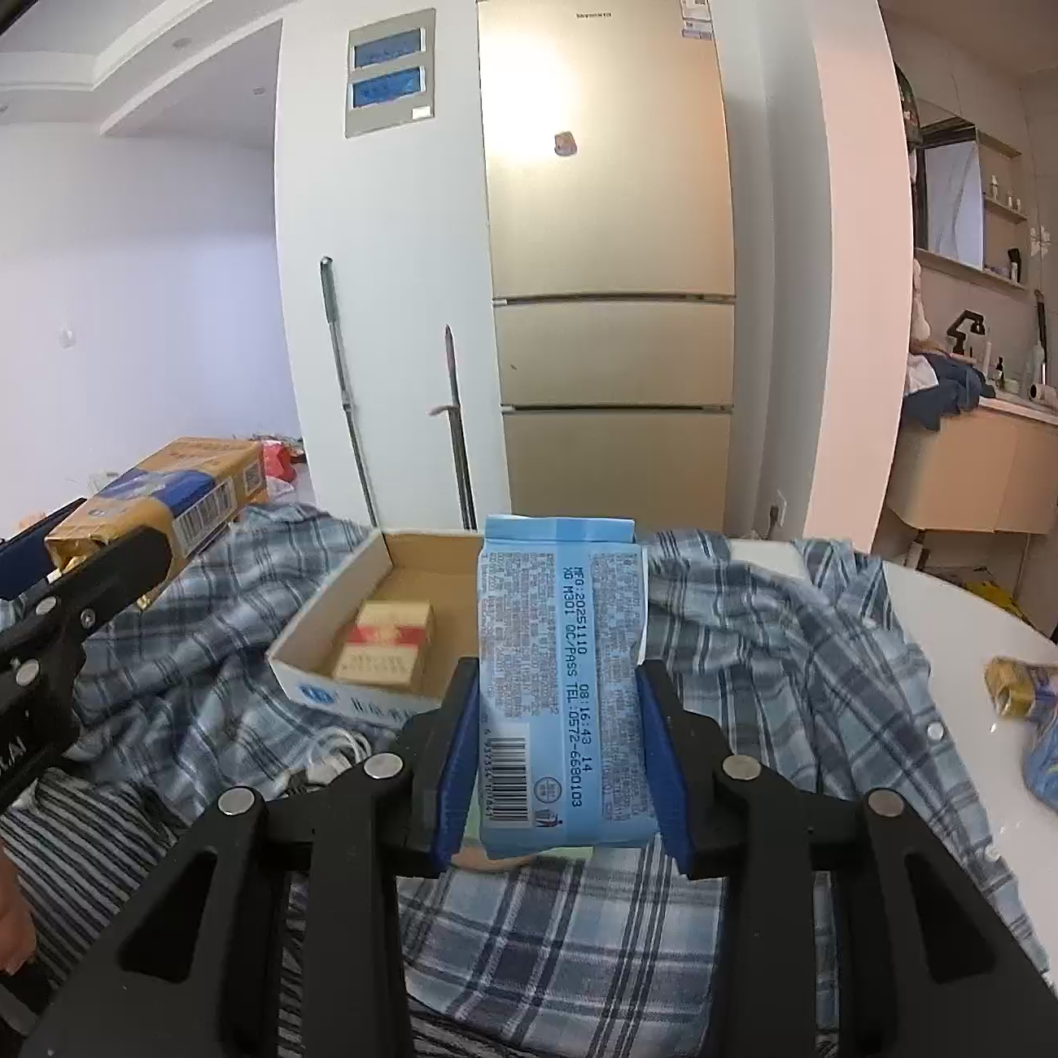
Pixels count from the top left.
- Is there more horizontal room between the plaid shirt at pixel (784, 652) and the left edge of the photo than between it and the right edge?
= yes
- If you counted objects on each side of the photo's vertical midline, which side's count, left or right, would leave out the plaid shirt at pixel (784, 652)?
= left
